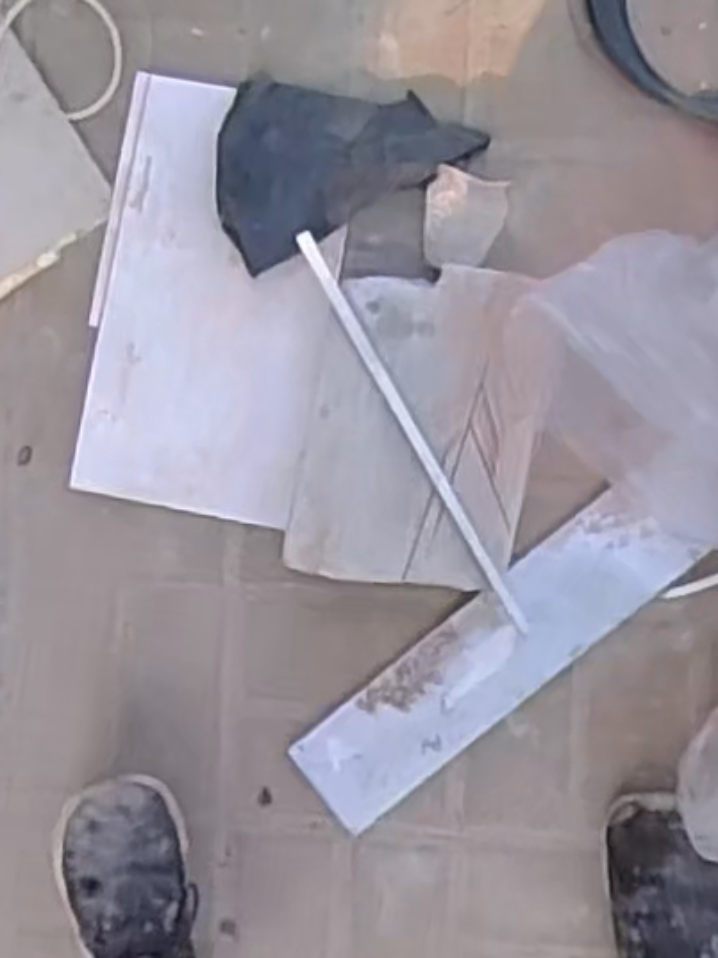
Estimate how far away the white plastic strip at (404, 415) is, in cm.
105.1
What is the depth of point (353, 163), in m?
1.072
